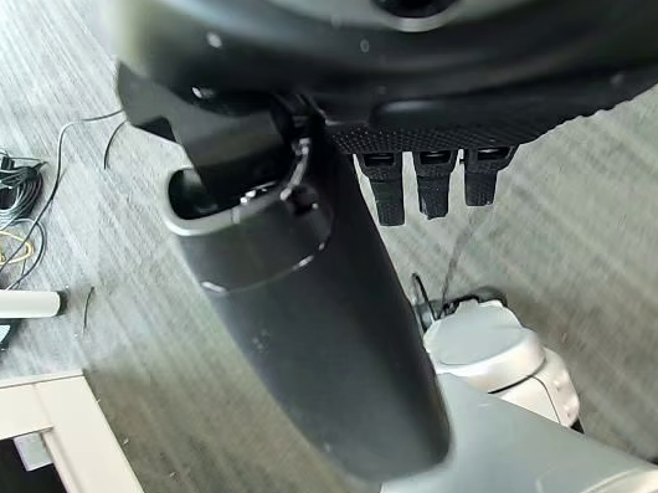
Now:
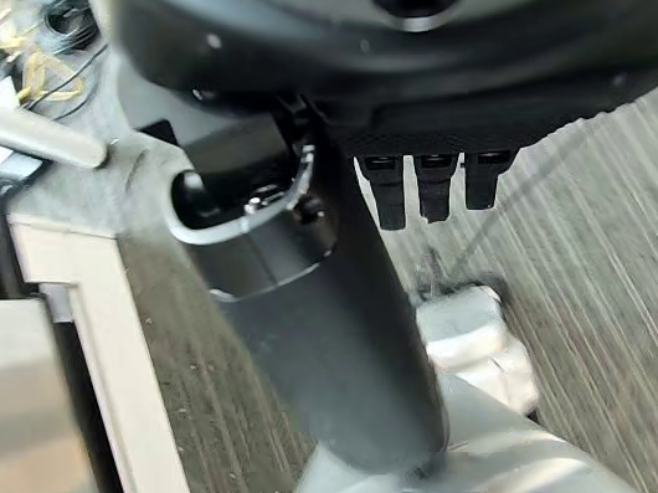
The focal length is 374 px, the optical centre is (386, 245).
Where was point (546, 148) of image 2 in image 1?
hidden
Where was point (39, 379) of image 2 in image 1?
out of view
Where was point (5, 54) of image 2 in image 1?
out of view
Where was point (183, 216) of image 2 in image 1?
on the gripper
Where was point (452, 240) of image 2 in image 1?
hidden
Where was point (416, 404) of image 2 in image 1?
on the gripper
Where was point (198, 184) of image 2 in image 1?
on the gripper
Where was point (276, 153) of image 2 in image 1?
on the gripper
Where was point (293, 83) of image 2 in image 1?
on the gripper
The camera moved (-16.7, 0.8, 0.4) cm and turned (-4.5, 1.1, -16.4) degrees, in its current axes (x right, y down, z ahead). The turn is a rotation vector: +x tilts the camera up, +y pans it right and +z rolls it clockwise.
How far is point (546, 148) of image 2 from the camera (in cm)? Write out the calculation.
In image 1: hidden, so can't triangulate
Estimated depth ≈ 66.2 cm
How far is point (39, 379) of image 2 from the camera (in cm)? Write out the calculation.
In image 1: out of view, so can't triangulate
Estimated depth ≈ 29.9 cm
